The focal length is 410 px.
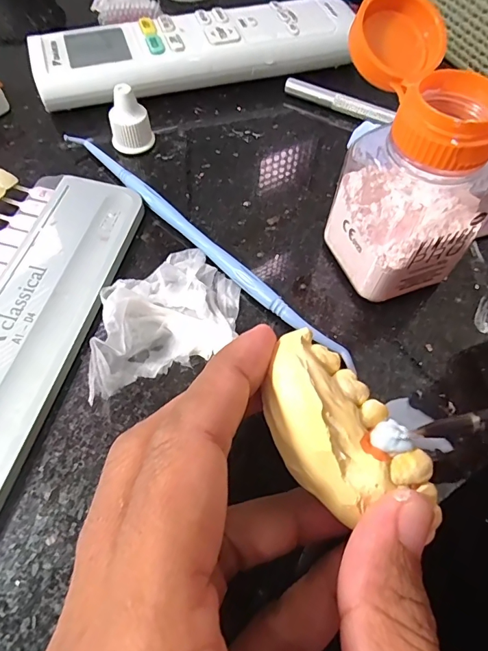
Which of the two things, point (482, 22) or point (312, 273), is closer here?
point (312, 273)

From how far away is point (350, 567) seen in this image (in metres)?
0.09

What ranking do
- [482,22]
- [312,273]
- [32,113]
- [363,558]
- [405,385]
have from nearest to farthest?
[363,558] < [405,385] < [312,273] < [32,113] < [482,22]

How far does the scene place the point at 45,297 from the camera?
14.9 centimetres

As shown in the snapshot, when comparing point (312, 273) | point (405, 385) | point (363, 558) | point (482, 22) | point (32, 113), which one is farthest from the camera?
point (482, 22)

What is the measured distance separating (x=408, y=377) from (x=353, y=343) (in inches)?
0.87

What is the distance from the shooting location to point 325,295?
0.16m

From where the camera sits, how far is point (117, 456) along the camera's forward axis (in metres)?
0.09

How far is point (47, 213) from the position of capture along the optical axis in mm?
170

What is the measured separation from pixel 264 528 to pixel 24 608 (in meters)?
0.07

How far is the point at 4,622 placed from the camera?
0.352 ft

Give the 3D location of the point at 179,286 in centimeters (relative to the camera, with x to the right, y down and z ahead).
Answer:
(-2.5, -1.5, 15.8)

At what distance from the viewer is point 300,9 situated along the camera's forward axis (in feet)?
0.76

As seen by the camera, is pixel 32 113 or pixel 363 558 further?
pixel 32 113

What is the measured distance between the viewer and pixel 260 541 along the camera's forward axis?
0.11m

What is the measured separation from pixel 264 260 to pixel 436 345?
2.90 inches

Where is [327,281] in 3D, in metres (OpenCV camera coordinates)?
(0.034, -0.017, 0.166)

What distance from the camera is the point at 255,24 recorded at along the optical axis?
0.22 m

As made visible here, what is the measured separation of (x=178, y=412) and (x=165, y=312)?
0.07 m

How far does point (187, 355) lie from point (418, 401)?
0.266 ft

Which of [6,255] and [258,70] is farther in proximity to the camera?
[258,70]

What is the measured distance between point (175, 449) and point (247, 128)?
0.18 meters

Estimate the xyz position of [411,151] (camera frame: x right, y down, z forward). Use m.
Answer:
(0.047, -0.049, 0.117)
